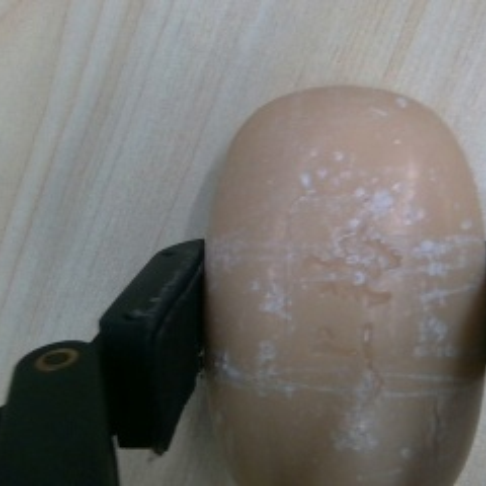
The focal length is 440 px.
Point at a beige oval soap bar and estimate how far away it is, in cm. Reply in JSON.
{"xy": [347, 252], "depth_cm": 7.2}
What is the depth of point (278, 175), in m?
0.076
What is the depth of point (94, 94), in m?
0.108
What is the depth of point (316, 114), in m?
0.079
